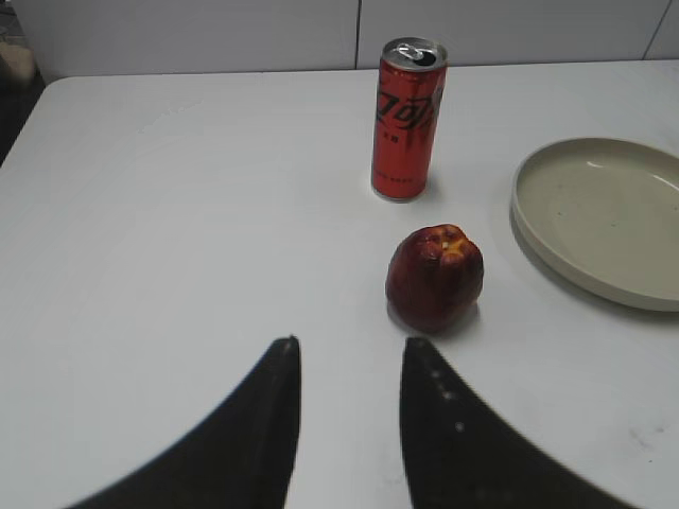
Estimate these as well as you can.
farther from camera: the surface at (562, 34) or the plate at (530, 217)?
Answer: the surface at (562, 34)
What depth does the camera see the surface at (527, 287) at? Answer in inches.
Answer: 16.1 inches
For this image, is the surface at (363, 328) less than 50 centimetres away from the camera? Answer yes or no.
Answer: yes
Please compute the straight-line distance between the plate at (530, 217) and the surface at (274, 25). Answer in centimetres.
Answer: 37.5 centimetres
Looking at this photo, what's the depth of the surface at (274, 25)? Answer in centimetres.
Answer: 61.9 centimetres
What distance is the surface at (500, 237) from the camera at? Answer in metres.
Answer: 0.451 metres
